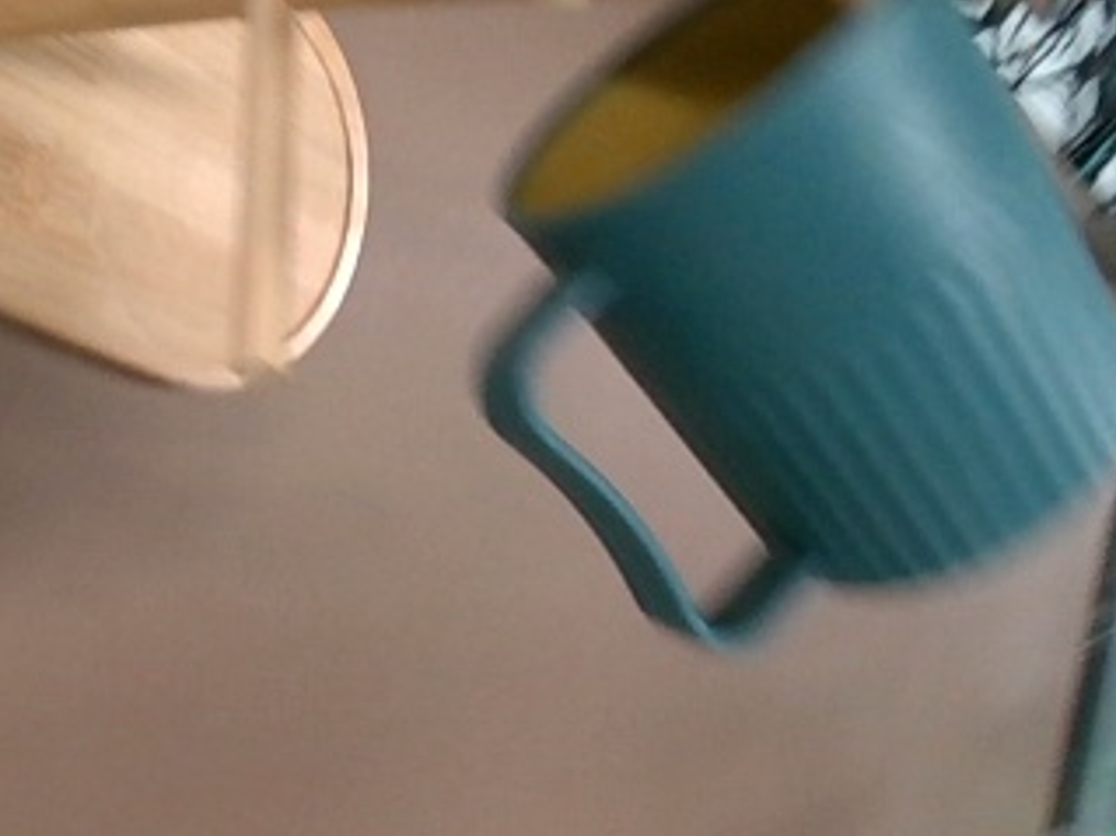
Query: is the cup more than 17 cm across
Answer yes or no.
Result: no
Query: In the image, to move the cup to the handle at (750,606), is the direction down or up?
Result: down
